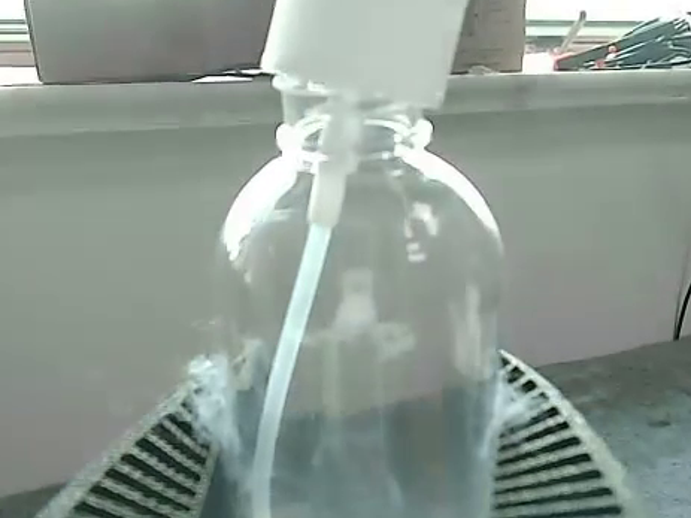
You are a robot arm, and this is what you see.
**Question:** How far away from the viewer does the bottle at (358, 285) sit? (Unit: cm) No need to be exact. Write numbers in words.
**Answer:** ten centimetres

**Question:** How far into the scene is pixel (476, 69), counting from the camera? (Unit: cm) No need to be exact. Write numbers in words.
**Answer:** fifty-six centimetres

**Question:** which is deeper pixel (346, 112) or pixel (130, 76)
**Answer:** pixel (130, 76)

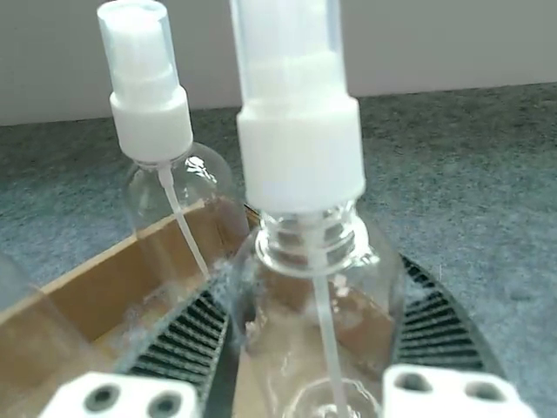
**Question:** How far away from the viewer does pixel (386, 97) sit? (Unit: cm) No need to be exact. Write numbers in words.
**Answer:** thirty-five centimetres

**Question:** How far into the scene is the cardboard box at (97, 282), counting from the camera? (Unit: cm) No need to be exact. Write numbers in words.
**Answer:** nineteen centimetres

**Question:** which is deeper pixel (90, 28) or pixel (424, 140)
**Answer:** pixel (90, 28)

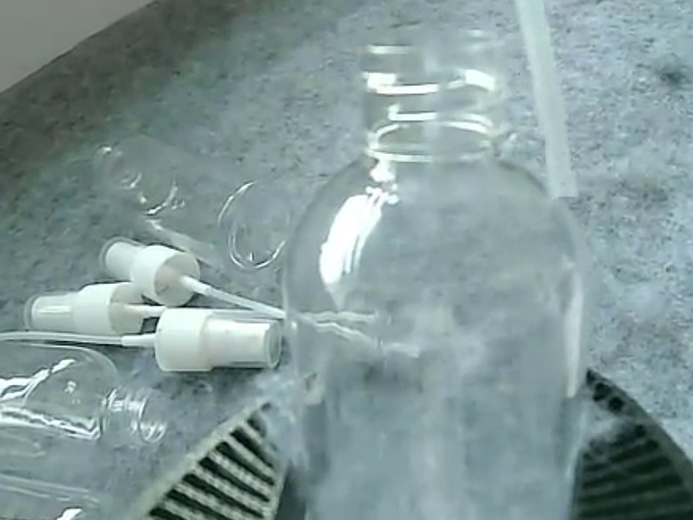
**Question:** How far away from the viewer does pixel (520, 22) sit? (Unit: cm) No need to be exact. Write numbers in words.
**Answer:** forty-one centimetres

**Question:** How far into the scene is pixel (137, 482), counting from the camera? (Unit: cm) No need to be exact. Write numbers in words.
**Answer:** twenty-four centimetres

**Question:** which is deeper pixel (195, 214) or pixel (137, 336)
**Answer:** pixel (195, 214)

